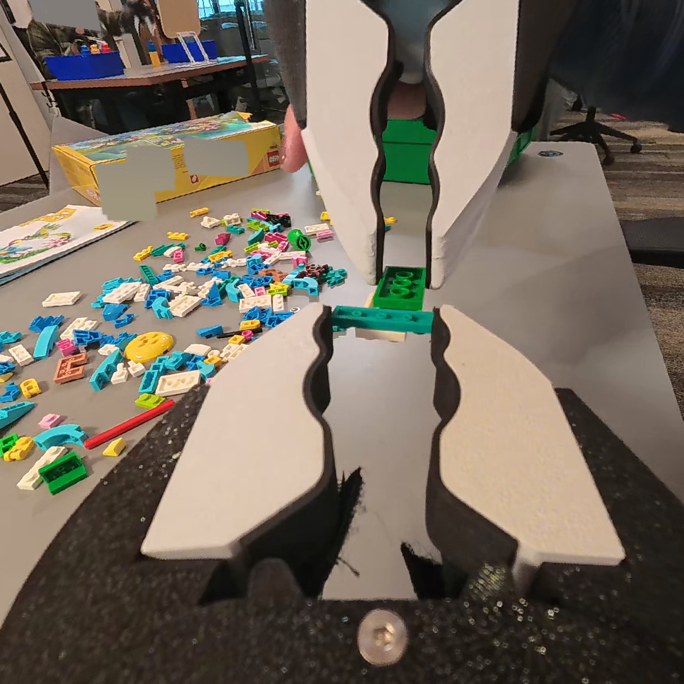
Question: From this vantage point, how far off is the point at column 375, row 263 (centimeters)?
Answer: In this image, the depth of the point at column 375, row 263 is roughly 14.5 cm.

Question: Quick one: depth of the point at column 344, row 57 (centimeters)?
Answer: Along the camera's viewing axis, the point at column 344, row 57 is 13.4 cm out.

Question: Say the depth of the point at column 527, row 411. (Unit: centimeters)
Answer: Looking through the camera, the point at column 527, row 411 is about 8.4 cm away.

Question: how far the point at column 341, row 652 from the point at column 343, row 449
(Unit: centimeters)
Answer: The segment joining the point at column 341, row 652 and the point at column 343, row 449 has a length of 17.1 cm.

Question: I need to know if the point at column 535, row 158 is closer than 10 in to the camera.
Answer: No.

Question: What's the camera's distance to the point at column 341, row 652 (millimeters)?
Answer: Measured from the camera, the point at column 341, row 652 is 49 mm away.

